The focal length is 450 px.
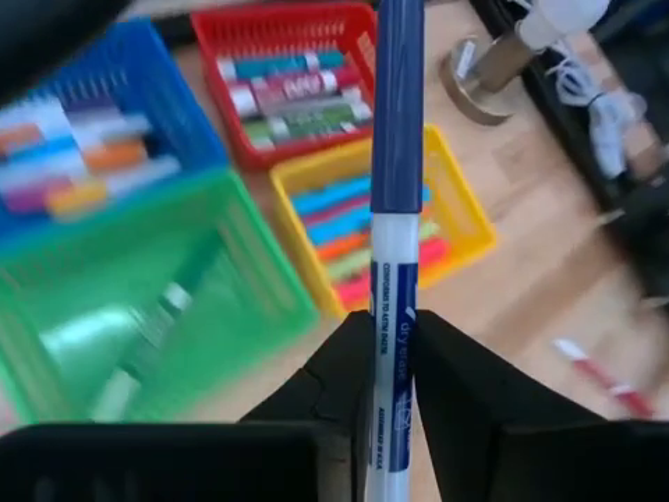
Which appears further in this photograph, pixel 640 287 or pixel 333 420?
pixel 640 287

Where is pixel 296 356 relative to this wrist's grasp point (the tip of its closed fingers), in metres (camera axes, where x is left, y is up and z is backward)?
(0.042, -0.055, -0.216)

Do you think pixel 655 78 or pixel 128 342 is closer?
pixel 128 342

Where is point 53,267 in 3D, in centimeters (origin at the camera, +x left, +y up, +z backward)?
(16.4, -0.9, -26.9)

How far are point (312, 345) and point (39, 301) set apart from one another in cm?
17.4

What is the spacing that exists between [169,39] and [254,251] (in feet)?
0.596

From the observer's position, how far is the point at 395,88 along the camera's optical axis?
0.098 meters

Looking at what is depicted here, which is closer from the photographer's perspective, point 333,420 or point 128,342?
point 333,420

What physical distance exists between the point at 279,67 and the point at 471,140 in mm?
210

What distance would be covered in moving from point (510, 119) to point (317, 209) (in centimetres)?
28.6

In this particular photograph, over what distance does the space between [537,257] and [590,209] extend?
0.116m

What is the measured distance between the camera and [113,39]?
298 millimetres

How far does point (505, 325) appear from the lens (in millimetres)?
403

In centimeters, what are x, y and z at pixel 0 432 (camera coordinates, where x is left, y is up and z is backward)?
(18.1, -9.9, -25.0)

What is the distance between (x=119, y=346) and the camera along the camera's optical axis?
0.283 meters

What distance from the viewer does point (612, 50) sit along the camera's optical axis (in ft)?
6.614

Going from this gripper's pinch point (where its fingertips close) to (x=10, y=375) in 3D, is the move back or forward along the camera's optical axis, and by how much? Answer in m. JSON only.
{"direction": "forward", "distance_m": 0.107}

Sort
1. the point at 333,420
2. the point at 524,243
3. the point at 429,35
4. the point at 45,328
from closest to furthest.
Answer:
1. the point at 333,420
2. the point at 45,328
3. the point at 524,243
4. the point at 429,35

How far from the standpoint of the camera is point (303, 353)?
12.89 inches

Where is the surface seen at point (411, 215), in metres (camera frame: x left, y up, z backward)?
(-0.017, 0.008, -0.100)

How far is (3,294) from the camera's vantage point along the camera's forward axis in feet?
0.820

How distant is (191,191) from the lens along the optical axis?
0.279 meters

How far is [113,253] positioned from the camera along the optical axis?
295 mm

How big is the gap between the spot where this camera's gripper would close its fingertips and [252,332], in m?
0.220

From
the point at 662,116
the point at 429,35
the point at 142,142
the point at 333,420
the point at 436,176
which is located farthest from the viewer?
the point at 662,116

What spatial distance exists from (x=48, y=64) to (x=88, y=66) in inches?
9.45

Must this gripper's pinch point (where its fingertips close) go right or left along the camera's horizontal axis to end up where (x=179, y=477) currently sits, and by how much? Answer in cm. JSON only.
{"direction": "left", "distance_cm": 2.8}
